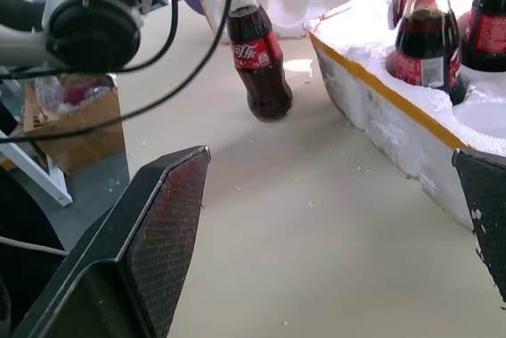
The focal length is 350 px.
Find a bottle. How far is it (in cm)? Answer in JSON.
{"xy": [256, 50], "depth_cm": 37.0}
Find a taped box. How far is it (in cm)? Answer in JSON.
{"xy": [412, 122], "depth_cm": 26.6}
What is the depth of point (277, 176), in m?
0.37
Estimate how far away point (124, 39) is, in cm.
26.7
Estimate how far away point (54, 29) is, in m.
0.25
